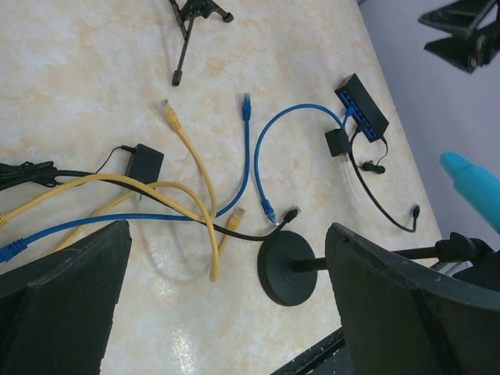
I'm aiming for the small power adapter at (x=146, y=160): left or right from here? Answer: left
